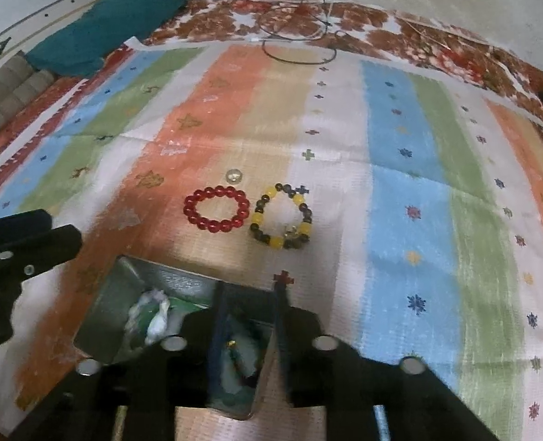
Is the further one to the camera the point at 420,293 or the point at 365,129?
the point at 365,129

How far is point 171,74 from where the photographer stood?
537 mm

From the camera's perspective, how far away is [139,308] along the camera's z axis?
0.239m

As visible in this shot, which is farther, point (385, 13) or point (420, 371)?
point (385, 13)

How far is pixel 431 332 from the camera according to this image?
0.232m

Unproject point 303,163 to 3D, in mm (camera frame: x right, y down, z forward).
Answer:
(41, -74, 364)

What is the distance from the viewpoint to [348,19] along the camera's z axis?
70.4 cm

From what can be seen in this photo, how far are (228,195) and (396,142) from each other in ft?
0.884

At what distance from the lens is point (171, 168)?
360mm

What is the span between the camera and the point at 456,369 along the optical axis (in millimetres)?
207

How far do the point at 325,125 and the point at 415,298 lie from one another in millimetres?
283

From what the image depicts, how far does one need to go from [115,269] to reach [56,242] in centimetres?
10.7

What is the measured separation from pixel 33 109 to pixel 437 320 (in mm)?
930

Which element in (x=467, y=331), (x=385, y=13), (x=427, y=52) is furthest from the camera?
(x=385, y=13)

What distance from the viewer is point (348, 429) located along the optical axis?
4.8 cm

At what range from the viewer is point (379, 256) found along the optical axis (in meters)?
0.285

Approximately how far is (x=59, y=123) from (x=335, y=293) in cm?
62.1

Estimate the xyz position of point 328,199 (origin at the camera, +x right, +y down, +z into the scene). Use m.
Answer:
(0.067, -0.024, 0.331)

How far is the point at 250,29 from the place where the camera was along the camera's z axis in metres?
0.681

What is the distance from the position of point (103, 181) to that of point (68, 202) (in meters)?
0.062

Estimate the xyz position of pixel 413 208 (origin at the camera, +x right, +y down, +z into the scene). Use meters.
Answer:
(0.176, -0.014, 0.320)

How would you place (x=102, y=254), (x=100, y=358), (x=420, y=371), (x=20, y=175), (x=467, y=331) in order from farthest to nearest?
(x=20, y=175) > (x=102, y=254) > (x=467, y=331) > (x=100, y=358) > (x=420, y=371)
